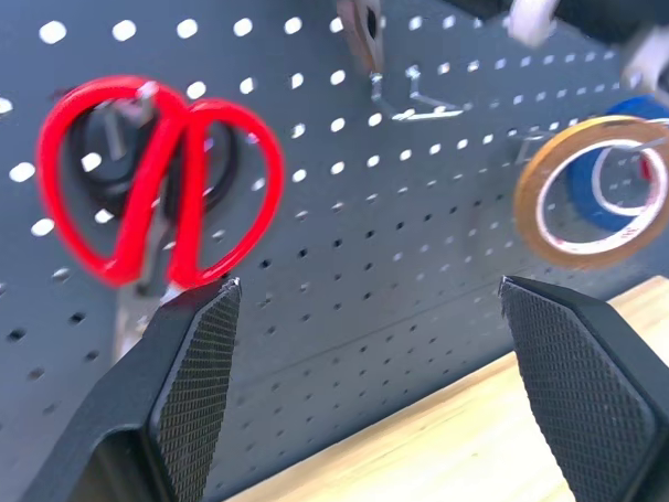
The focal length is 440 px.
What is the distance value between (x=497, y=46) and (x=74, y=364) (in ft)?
0.97

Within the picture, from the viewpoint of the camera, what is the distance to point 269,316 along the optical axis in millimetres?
268

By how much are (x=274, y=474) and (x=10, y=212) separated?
28.8 cm

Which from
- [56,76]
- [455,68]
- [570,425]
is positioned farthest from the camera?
[455,68]

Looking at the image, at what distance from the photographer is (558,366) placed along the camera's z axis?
0.08 metres

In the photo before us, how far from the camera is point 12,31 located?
0.491 feet

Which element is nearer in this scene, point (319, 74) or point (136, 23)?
point (136, 23)

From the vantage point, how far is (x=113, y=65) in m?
0.17

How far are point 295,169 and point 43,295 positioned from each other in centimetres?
13.1

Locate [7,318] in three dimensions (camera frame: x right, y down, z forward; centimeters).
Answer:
(-14.7, 3.0, 19.3)

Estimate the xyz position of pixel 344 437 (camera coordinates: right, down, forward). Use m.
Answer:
(0.009, 0.168, 0.390)

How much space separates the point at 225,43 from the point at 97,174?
0.08 metres

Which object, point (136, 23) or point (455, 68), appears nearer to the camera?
point (136, 23)

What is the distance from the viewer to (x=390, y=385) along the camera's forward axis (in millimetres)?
389

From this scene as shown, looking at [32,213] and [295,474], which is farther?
[295,474]

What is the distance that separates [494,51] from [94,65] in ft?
0.70

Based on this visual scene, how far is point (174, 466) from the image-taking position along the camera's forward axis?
0.06 metres

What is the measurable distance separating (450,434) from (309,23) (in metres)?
0.32

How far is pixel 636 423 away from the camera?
61 mm

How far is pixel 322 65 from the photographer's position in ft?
0.68

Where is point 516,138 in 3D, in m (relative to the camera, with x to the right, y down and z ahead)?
(0.127, -0.079, 0.302)

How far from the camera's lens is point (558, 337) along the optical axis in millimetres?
82

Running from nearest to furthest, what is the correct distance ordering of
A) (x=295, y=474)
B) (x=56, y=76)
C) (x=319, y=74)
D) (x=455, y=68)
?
1. (x=56, y=76)
2. (x=319, y=74)
3. (x=455, y=68)
4. (x=295, y=474)
